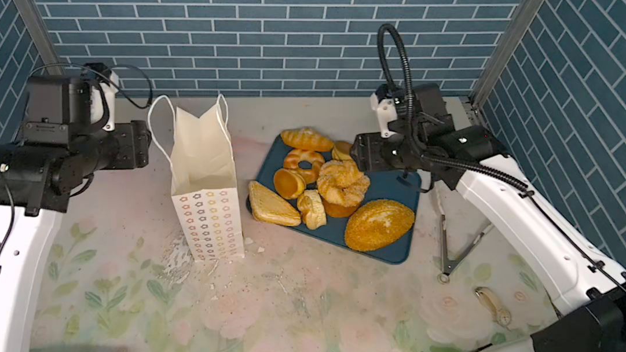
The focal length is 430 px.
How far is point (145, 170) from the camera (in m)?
0.608
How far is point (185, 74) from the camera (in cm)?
123.9
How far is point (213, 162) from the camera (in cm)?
98.6
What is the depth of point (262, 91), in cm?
128.4
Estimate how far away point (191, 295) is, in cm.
88.3
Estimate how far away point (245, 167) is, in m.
1.083
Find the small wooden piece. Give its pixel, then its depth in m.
(500, 315), 0.834 m
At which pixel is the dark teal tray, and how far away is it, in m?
(406, 191), 1.033 m
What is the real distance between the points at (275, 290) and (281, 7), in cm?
66.1
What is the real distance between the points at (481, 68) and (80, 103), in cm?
110.9
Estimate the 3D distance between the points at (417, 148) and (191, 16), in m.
0.708
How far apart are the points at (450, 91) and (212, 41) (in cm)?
71.2
